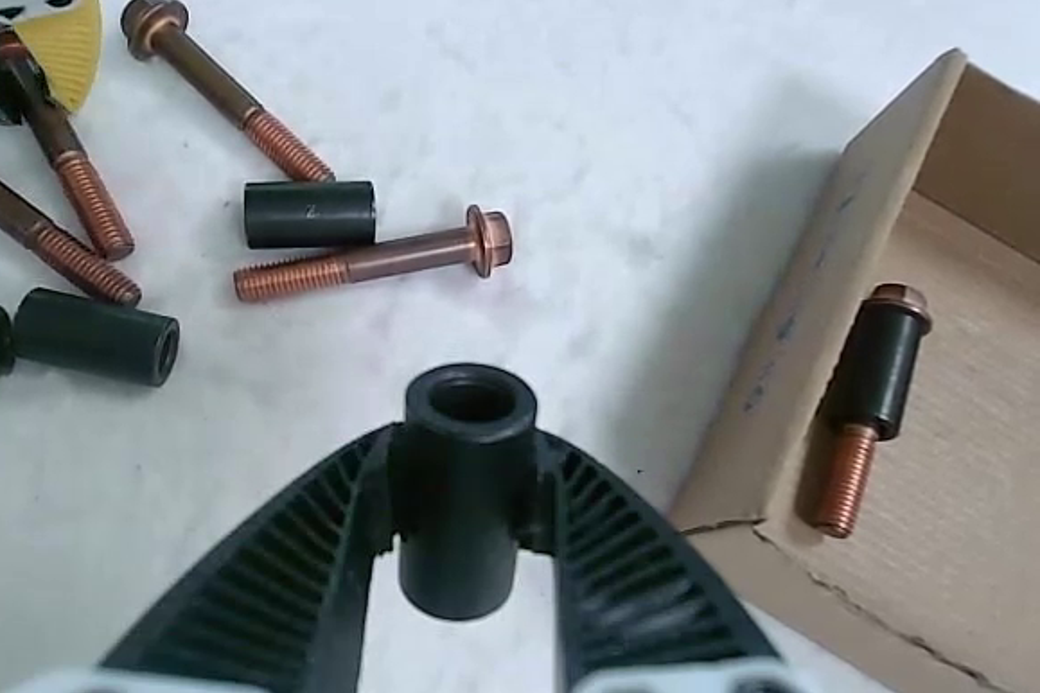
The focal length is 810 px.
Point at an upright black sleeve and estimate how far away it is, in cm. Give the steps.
Pixel: (466, 530)
Edge pixels: (465, 363), (465, 620)
Span in the image = 620 - 363 = 257 px
Actual span ≈ 4.2 cm
Distance = focal length * actual span / span in the image = 810 * 4.2 / 257 = 13.2 cm
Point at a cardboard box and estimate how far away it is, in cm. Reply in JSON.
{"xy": [823, 245], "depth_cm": 22.1}
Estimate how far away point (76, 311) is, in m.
0.187
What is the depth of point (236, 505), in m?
0.191
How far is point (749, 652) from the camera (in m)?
0.084
